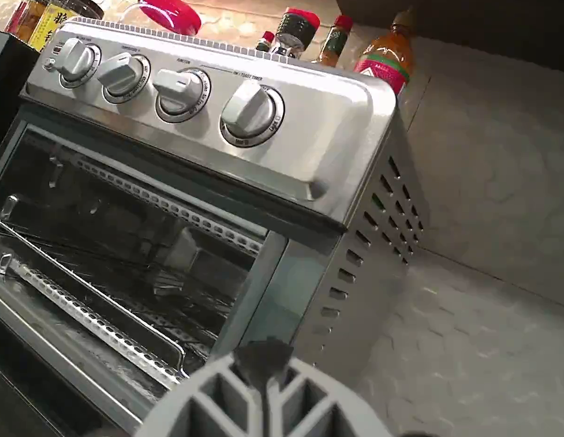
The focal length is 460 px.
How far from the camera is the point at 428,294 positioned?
629 mm

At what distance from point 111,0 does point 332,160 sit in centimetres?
97.2

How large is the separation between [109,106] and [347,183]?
0.758 ft

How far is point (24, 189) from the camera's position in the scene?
1.534 feet

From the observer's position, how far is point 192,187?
1.177 feet

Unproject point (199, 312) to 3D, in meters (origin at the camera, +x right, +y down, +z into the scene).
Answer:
(-0.065, 0.073, 0.352)

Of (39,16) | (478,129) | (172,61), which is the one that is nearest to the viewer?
(172,61)

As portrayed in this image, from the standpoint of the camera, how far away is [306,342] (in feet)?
1.045

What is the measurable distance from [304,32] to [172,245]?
0.965 feet

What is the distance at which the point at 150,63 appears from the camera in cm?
39.2

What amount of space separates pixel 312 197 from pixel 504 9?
0.447 m

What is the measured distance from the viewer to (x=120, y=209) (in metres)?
0.419

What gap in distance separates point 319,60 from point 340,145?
1.048 feet

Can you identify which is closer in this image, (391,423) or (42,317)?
(42,317)

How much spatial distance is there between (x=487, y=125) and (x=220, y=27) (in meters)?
0.531

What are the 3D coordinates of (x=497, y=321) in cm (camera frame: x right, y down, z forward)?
(28.6, 13.4, 58.8)

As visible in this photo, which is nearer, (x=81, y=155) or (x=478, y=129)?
(x=81, y=155)

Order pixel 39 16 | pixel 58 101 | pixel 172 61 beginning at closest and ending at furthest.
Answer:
pixel 172 61 < pixel 58 101 < pixel 39 16

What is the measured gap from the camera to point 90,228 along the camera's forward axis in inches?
16.80

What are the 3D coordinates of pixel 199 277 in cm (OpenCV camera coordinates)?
(-6.6, 4.7, 36.4)

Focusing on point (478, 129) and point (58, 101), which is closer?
point (58, 101)

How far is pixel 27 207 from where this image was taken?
46.0 cm

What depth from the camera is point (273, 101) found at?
12.93 inches
